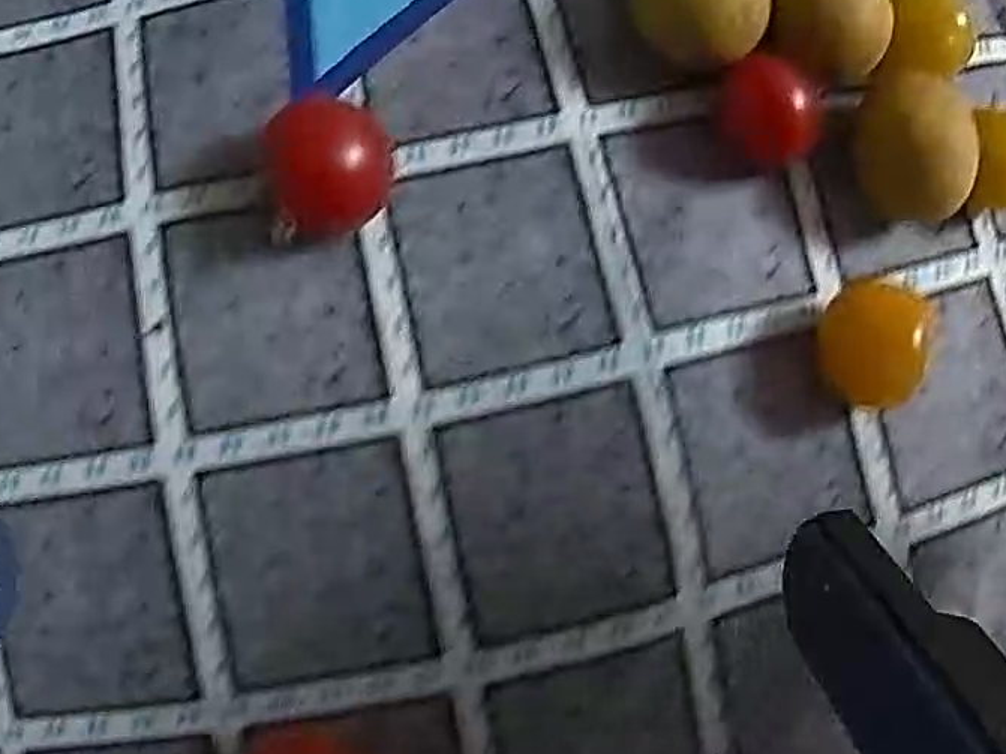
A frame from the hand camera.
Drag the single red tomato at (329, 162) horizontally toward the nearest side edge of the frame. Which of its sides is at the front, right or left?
Left.

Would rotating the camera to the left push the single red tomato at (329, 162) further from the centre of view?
No.

